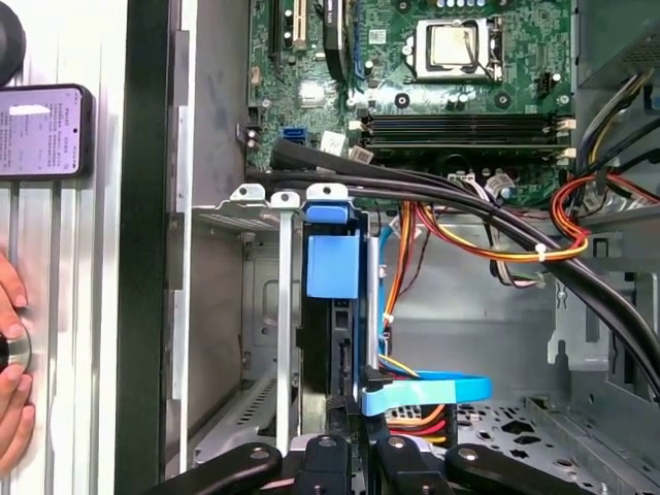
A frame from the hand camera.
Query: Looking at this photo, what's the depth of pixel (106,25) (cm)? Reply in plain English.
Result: In camera coordinates, pixel (106,25) has a depth of 34.9cm.
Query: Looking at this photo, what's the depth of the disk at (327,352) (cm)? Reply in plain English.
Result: In camera coordinates, the disk at (327,352) has a depth of 17.3cm.
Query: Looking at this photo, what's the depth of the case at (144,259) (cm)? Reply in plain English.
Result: In camera coordinates, the case at (144,259) has a depth of 16.0cm.
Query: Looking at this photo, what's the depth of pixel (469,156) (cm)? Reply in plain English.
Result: In camera coordinates, pixel (469,156) has a depth of 28.2cm.
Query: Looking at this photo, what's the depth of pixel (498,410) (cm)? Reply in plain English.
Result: In camera coordinates, pixel (498,410) has a depth of 29.6cm.
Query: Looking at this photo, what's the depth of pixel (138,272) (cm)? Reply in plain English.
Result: In camera coordinates, pixel (138,272) has a depth of 16.0cm.
